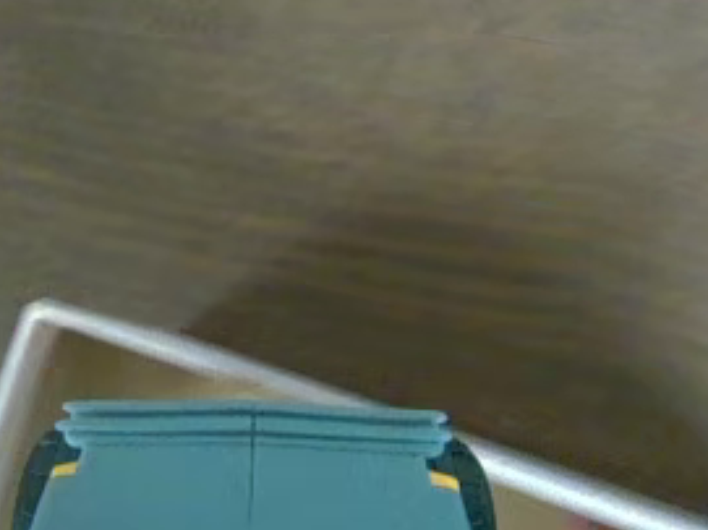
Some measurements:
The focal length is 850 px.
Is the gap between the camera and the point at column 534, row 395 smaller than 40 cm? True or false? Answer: True
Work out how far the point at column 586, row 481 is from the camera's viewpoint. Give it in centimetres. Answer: Around 23.8 cm
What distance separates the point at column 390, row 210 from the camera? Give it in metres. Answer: Around 0.255 m
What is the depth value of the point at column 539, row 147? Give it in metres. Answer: Around 0.255 m
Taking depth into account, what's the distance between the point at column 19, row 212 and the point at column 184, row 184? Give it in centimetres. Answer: Around 5.5 cm
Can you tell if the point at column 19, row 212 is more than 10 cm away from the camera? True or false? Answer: True
